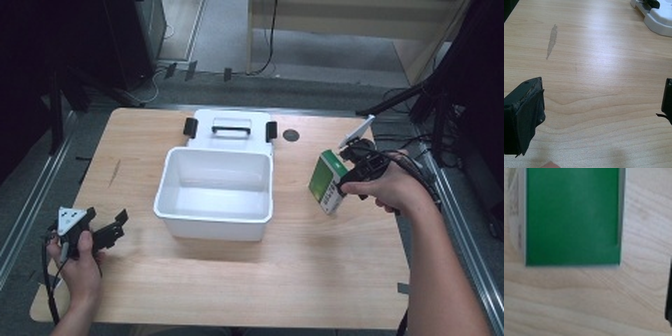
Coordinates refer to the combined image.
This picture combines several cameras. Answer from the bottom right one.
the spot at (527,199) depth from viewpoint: 9 cm.
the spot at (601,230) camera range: 9 cm.
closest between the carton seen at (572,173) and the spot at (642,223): The carton seen at (572,173).
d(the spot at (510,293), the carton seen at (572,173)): 16 cm.
